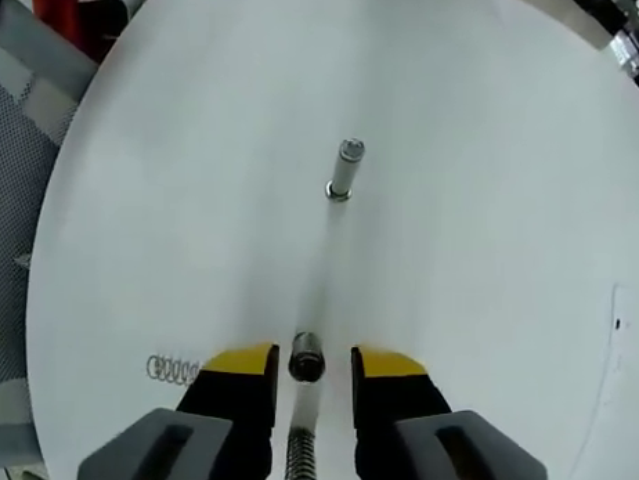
(1) what's the real distance the table at column 477, row 230 to the spring at column 299, row 458
Measure in millimeters. Reply in plain English.
Solution: The segment joining the table at column 477, row 230 and the spring at column 299, row 458 has a length of 185 mm.
(2) The spot at pixel column 552, row 148 — depth? Measure in millimeters. Reply in plain English.
Solution: The estimated depth of the spot at pixel column 552, row 148 from the camera is 208 mm.
(3) Distance of the spot at pixel column 163, row 57 from the lens? Measure in millimeters. Reply in plain English.
Solution: The distance between the camera and the spot at pixel column 163, row 57 comes out to 201 mm.
(4) Is it the spot at pixel column 114, row 112 or the spring at column 299, row 458 that's farther from the camera? Reply in plain English.
Solution: Between the spot at pixel column 114, row 112 and the spring at column 299, row 458, the object deeper in the scene is the spot at pixel column 114, row 112.
(5) I want to know how far the sprung pin at column 307, row 357 is from the camera. Measure in millimeters. Reply in plain English.
Solution: The depth of the sprung pin at column 307, row 357 is 112 mm.
(6) Work out how far the table at column 477, row 230 is from the camera's viewpoint. Measure in millimeters. Reply in plain English.
Solution: The range from the camera to the table at column 477, row 230 is 187 mm.
(7) I need to know if the spot at pixel column 558, row 192 is closer than 300 mm to the camera.
Solution: yep
(8) What distance is the spot at pixel column 179, row 316 from the camera at? Measure in millimeters. Reply in plain English.
Solution: The depth of the spot at pixel column 179, row 316 is 166 mm.
